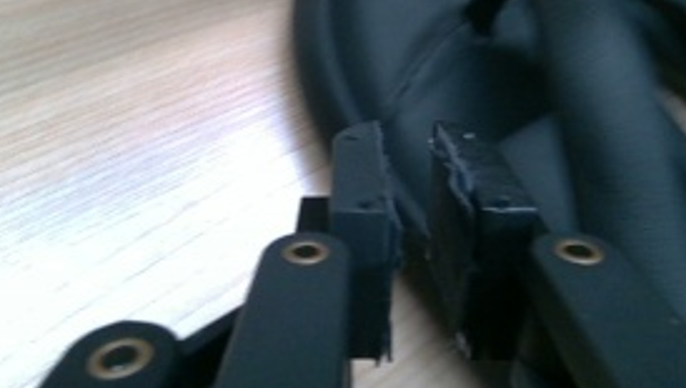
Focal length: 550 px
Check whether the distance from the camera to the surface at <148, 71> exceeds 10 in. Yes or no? no
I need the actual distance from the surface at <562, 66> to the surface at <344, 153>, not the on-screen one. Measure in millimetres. 73 mm
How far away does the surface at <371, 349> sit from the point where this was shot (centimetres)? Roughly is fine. 8 cm
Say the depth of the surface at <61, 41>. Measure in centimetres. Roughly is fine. 16 cm
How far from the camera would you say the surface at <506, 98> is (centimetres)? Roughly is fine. 18 cm
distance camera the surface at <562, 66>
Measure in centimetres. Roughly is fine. 13 cm
